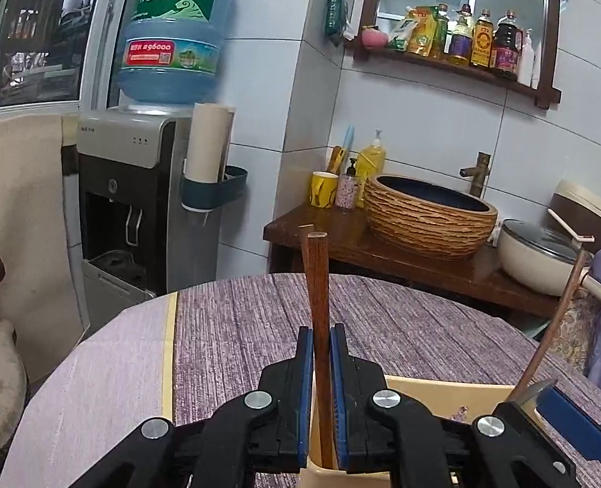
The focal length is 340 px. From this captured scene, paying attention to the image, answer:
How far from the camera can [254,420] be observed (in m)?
0.070

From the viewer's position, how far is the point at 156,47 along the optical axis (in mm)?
603

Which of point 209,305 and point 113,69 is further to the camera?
point 113,69

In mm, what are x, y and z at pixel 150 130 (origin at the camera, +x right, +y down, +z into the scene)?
(-309, -230, 611)

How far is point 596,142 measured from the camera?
81.7 cm

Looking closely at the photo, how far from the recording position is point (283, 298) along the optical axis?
52.9cm

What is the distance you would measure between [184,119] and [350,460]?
0.720 metres

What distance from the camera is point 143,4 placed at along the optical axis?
56.4 cm

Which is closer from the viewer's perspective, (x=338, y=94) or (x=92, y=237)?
(x=92, y=237)

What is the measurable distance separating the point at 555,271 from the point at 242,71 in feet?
3.050

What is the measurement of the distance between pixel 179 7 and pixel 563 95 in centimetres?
121.6

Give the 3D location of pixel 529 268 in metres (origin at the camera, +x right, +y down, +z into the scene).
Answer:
(0.540, 0.056, 0.661)

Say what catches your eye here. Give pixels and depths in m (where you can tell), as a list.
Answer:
- upright brown wooden chopstick [316, 297]: 0.113 m
- pot [538, 254]: 0.634 m
- woven basin [429, 215]: 0.725 m
- water dispenser [139, 209]

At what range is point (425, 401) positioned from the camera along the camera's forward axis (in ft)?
0.591

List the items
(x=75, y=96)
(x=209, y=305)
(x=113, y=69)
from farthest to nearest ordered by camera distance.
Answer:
(x=113, y=69) > (x=75, y=96) > (x=209, y=305)

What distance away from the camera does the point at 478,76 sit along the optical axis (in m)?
0.875

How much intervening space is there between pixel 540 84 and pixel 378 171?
2.191 feet

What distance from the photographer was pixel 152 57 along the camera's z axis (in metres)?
0.612
